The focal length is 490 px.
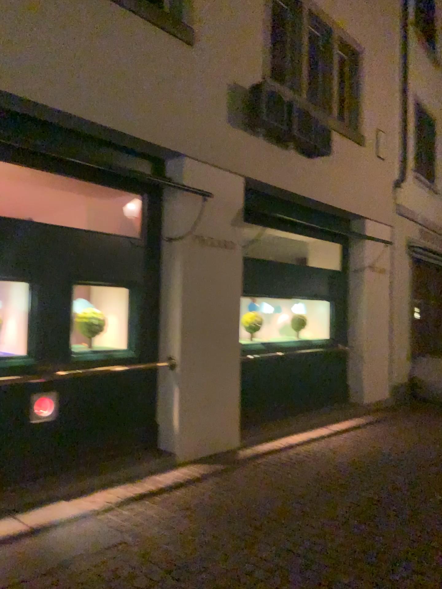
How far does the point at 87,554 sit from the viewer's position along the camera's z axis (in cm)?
305

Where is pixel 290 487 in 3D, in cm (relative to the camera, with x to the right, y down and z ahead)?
(63, 179, 440)

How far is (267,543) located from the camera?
3.38 metres

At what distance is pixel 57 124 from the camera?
4.02 metres

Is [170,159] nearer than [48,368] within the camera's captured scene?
No

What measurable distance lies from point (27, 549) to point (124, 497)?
999 millimetres

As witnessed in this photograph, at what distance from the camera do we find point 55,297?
4281mm

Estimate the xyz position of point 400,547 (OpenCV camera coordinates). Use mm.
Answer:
(1253, 1802, 3414)

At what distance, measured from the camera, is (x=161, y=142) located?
4.73 metres

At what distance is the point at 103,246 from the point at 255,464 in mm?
2644

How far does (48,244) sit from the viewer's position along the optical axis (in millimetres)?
4223

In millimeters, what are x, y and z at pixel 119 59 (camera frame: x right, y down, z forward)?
(-897, -2042, 4398)

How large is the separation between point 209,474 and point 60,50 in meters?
3.91

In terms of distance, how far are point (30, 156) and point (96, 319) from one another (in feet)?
5.21

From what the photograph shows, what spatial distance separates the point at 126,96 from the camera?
14.6 ft

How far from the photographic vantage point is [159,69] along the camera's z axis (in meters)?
4.76

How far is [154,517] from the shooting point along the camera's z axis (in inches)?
143

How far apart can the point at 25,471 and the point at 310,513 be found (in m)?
2.32

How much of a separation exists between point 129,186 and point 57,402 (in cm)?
209
